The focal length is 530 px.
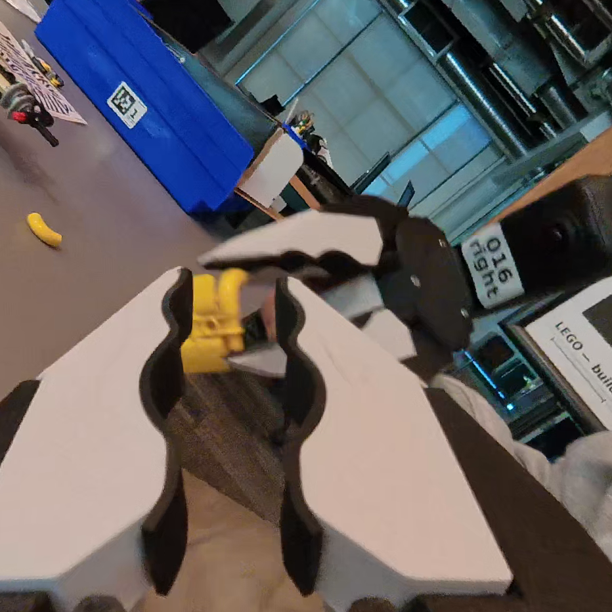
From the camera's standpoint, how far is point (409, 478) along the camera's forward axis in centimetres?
7.8

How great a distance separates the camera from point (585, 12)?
14.021ft

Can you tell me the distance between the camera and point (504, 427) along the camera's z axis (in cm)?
46.7

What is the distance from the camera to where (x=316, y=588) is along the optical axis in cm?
7.6

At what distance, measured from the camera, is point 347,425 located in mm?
86

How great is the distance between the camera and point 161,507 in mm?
69

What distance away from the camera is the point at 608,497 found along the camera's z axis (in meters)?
0.333

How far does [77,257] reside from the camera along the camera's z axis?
30.7cm

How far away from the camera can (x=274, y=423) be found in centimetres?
78.4
